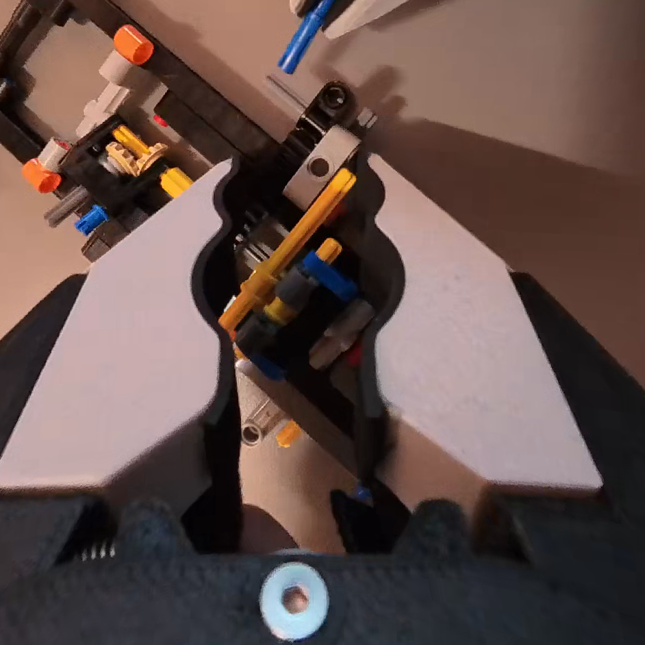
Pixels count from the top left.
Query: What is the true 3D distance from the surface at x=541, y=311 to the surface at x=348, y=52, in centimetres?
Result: About 10.6 cm.
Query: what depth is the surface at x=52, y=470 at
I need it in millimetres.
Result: Close to 67 mm.
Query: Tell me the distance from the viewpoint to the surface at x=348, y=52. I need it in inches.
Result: Estimated at 6.1 in.
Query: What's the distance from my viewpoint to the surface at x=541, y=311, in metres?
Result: I'd estimate 0.088 m.
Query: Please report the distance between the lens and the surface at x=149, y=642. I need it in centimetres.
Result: 5.2 cm from the camera.
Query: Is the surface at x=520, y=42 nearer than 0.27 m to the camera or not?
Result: Yes
